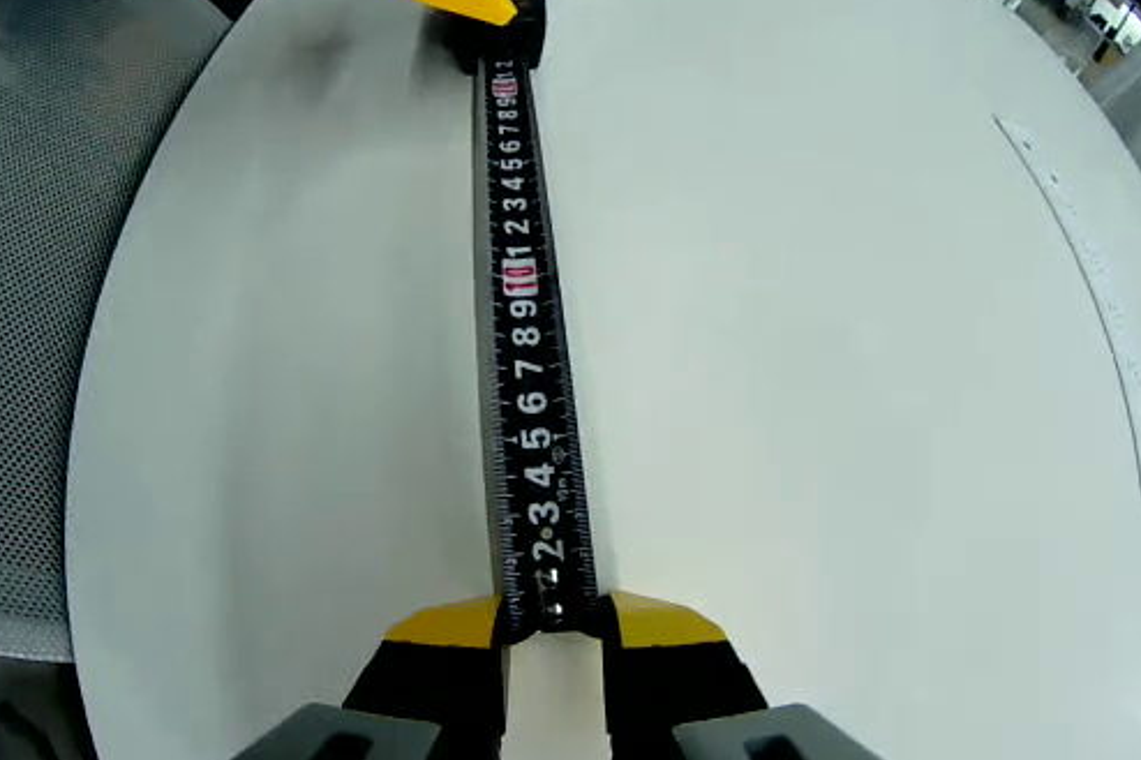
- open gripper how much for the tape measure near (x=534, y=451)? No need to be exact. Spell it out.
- Twenty-three millimetres
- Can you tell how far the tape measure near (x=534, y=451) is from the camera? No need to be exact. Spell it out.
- One hundred thirty millimetres
